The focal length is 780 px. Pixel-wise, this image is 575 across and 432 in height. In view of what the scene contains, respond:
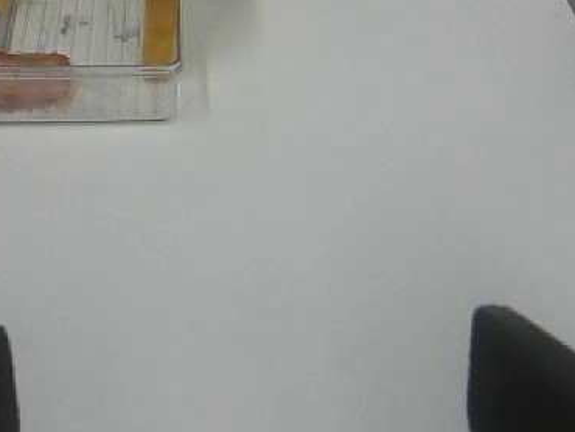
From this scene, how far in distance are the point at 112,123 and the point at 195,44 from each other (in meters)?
0.088

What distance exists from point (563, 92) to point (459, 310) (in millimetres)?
186

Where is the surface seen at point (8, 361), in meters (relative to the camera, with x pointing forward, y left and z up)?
(0.116, 0.042, -0.022)

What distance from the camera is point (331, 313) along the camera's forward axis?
0.395 metres

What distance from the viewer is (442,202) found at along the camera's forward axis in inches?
17.50

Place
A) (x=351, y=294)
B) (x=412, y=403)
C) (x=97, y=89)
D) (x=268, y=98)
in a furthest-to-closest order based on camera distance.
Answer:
(x=268, y=98) > (x=97, y=89) > (x=351, y=294) > (x=412, y=403)

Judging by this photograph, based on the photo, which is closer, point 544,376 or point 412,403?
point 544,376

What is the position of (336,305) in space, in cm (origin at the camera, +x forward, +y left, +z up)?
(39.8, -2.4, -4.5)

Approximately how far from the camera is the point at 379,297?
1.323 feet

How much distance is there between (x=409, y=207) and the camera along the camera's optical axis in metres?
0.441

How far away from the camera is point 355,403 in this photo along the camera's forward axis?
1.207 feet

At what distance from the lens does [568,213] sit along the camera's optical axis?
448 mm

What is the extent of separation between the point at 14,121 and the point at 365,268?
22.2cm

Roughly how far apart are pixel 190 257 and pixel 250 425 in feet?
0.310

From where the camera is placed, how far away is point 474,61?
51.9 cm

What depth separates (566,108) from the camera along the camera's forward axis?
1.637ft

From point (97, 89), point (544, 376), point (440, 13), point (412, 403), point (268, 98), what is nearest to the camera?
point (544, 376)

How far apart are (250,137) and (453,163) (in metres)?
0.119

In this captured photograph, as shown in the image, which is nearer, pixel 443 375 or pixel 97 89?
pixel 443 375

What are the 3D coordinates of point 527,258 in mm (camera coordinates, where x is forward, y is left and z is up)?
(428, -127, -22)

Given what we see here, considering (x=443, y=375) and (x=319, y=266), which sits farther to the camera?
(x=319, y=266)

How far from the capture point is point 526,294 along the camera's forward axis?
0.413 m

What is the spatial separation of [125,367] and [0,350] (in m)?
0.264
